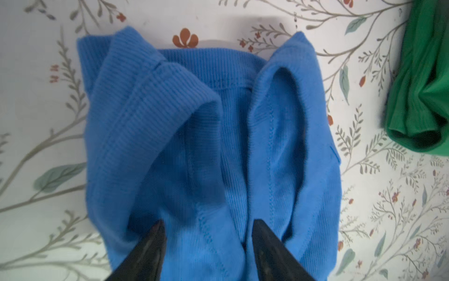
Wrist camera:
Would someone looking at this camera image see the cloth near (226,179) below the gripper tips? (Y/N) N.
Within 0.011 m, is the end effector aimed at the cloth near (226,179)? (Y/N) N.
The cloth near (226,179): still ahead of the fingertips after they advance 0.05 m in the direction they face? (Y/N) N.
